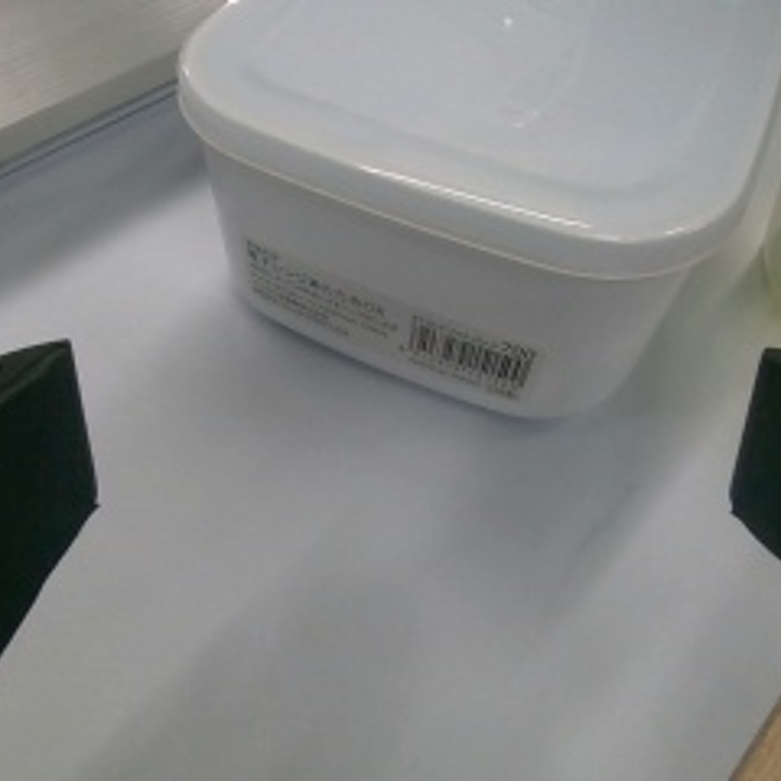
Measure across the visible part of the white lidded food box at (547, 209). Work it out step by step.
Real size: about 10.3 cm
Edge pixels: (219, 209), (743, 209)
Apparent size = 743 - 219 = 524 px
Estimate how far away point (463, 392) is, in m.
0.162
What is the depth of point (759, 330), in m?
0.189
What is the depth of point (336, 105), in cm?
13.4
